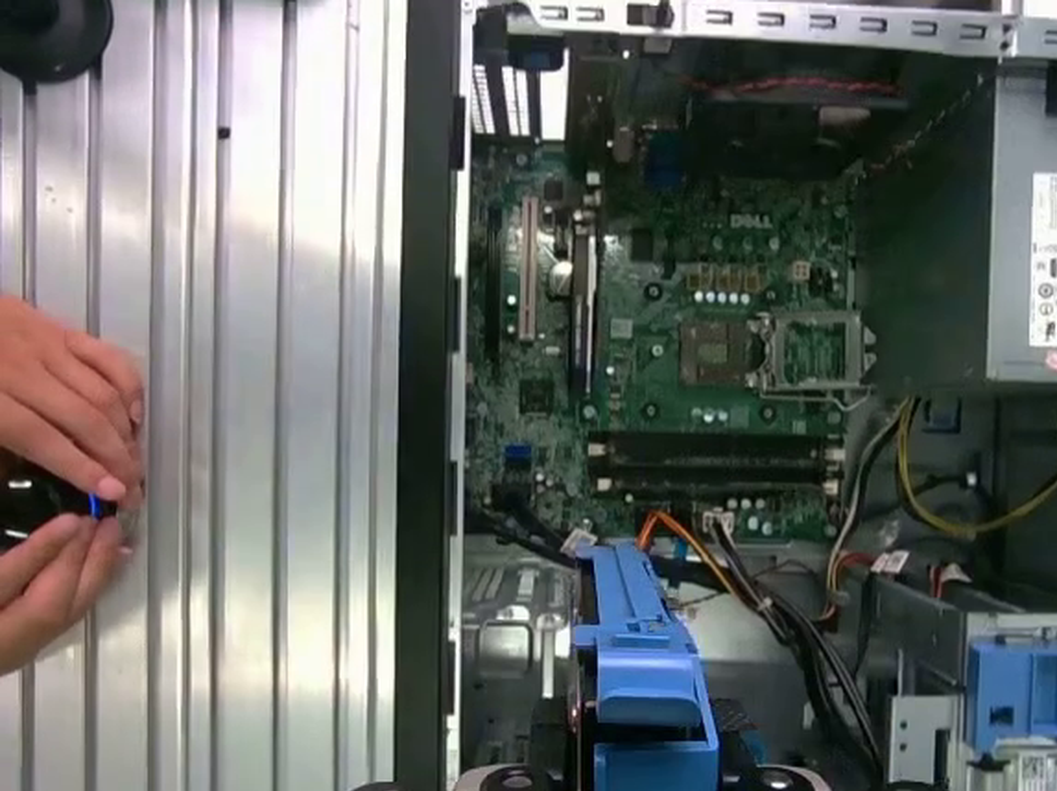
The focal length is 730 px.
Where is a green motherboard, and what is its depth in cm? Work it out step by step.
Pixel: (724, 340)
Edge pixels: (657, 506), (668, 191)
Apparent size = √((668 − 657)² + (506 − 191)²) = 315 px
Real size ≈ 19.9 cm
Depth = focal length × real size ÷ apparent size = 730 × 19.9 ÷ 315 = 46.1 cm
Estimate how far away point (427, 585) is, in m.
0.301
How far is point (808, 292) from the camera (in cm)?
46.6
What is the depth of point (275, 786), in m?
0.476
